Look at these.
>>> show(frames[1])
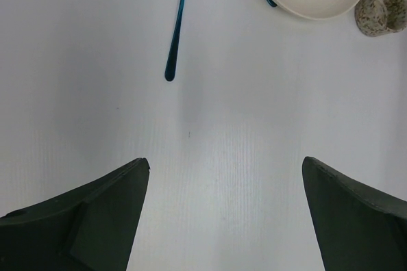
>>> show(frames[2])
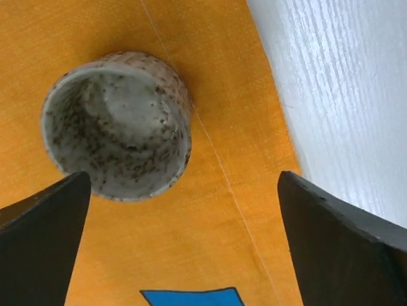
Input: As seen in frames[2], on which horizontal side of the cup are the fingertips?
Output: Right.
